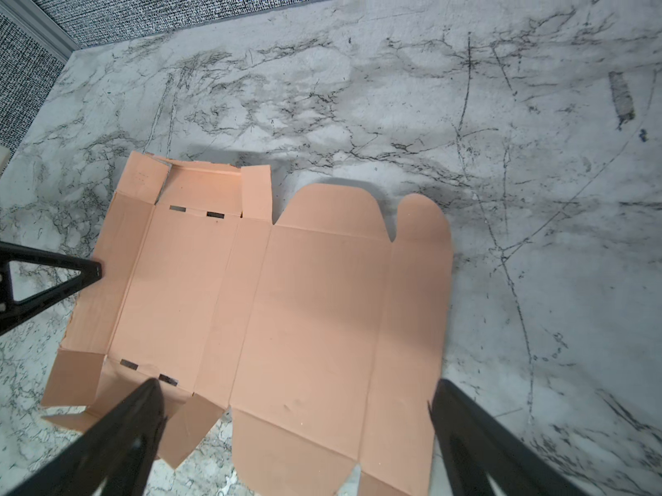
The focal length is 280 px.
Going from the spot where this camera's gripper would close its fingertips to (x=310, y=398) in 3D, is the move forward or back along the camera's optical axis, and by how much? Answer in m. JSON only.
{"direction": "forward", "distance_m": 0.106}

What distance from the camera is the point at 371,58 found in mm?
292

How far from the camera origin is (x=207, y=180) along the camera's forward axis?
27.4 centimetres

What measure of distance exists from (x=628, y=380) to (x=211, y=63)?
1.610 ft

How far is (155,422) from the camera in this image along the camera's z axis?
0.087 meters

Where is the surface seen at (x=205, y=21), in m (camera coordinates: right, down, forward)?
(-0.201, -0.336, 0.413)

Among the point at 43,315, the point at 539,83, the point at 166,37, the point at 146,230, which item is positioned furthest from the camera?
the point at 166,37

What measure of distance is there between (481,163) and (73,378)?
0.382 meters

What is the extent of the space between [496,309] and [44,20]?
0.871 metres

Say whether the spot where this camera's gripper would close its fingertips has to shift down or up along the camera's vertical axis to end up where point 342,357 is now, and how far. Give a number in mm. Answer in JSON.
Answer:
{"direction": "down", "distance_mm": 25}

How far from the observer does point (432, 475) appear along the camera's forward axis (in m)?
0.176

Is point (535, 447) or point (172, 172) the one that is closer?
point (535, 447)

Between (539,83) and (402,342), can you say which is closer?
(402,342)

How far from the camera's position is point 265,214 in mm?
249

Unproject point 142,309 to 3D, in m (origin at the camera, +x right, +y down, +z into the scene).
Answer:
(-0.185, 0.056, 0.254)

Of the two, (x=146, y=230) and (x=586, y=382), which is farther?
(x=146, y=230)

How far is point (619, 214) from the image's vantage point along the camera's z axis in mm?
195

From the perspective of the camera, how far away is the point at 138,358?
0.799 ft

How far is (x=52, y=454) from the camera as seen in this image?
243 millimetres

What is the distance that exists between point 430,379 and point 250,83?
34.6cm

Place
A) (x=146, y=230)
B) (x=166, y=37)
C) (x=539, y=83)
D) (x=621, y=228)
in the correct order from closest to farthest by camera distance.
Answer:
(x=621, y=228) < (x=539, y=83) < (x=146, y=230) < (x=166, y=37)

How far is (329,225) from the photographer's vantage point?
0.236m

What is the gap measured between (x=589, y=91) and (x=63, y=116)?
28.08 inches

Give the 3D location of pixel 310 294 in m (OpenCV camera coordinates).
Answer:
(-0.018, 0.034, 0.222)

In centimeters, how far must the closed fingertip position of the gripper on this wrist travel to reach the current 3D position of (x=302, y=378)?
11.8

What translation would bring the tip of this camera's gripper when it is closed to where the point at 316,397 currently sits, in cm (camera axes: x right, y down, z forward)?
(-0.1, 5.1, 10.5)

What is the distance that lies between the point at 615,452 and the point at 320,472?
0.159 meters
